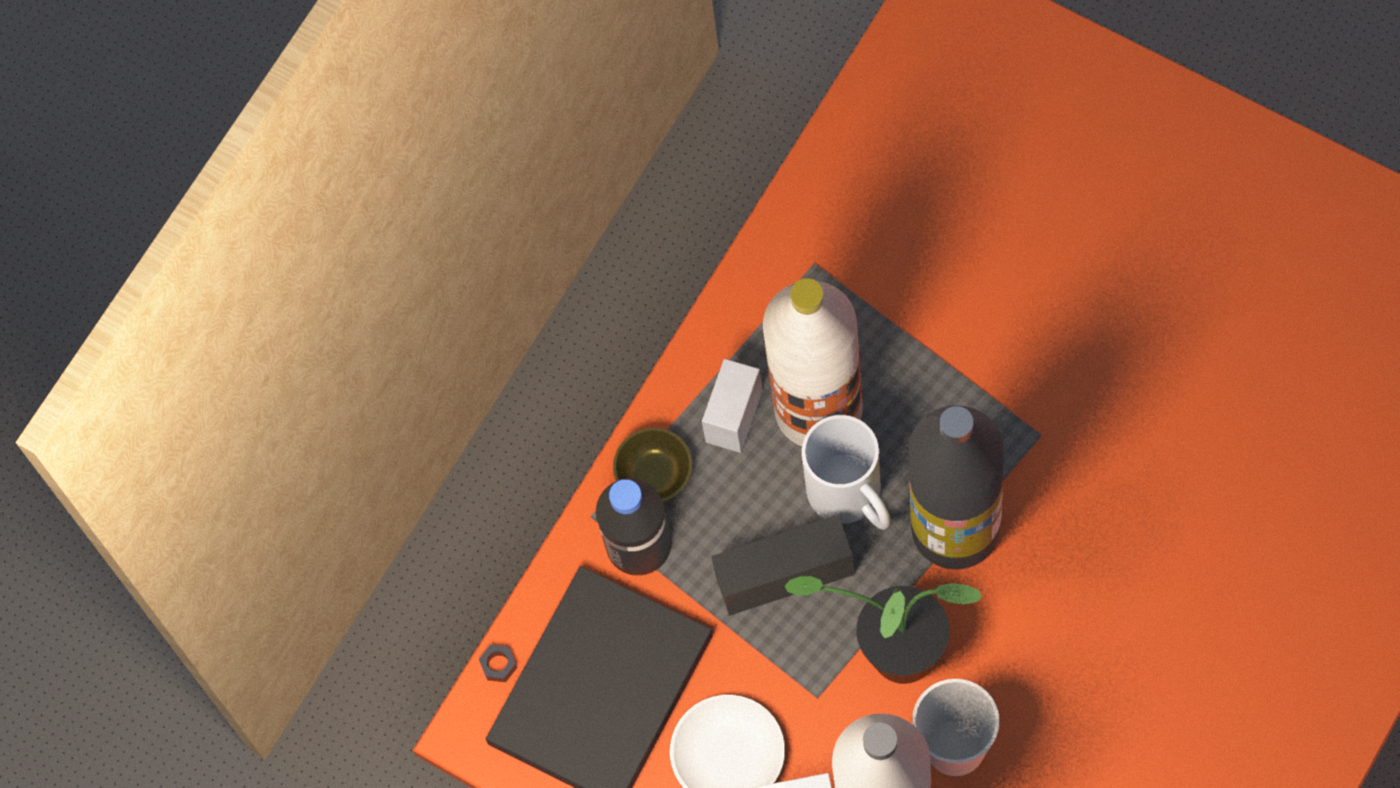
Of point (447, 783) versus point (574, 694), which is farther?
point (447, 783)

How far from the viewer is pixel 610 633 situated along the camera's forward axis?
3.435m

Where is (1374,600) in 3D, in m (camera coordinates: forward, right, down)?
(3.422, 0.654, 0.200)

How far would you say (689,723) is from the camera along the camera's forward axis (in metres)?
3.410

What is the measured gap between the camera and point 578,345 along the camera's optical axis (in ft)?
13.846

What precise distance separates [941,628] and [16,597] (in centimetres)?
130.9

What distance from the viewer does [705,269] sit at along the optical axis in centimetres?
424.3

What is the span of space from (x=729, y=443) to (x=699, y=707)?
27.0cm

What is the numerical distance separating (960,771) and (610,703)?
34.4cm

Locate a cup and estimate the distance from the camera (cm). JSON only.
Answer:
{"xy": [956, 725], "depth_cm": 340.3}

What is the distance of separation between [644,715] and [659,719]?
1.5 centimetres

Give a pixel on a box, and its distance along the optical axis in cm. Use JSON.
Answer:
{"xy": [732, 405], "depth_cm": 346.2}

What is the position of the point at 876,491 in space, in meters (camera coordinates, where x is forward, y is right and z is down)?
(3.454, 0.173, 0.095)

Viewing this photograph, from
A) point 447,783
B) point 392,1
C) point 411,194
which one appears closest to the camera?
point 392,1

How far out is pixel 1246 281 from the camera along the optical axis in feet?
11.622

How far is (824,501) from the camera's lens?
3430mm

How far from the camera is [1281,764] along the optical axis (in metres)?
3.373

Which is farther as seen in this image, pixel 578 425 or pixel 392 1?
pixel 578 425

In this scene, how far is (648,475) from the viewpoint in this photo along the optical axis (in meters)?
3.508
